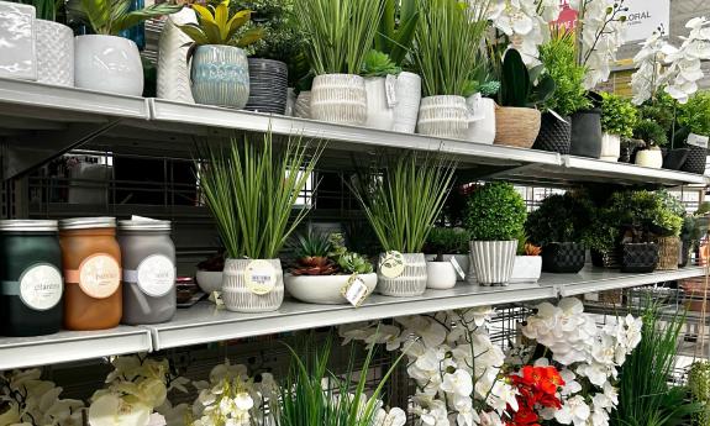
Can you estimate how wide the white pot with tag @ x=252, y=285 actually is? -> 0.4ft
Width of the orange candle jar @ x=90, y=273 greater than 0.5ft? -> no
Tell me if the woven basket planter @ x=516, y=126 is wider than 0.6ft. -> no
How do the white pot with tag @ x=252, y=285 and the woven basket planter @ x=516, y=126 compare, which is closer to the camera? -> the white pot with tag
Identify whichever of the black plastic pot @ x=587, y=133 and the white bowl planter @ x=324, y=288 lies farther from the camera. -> the black plastic pot
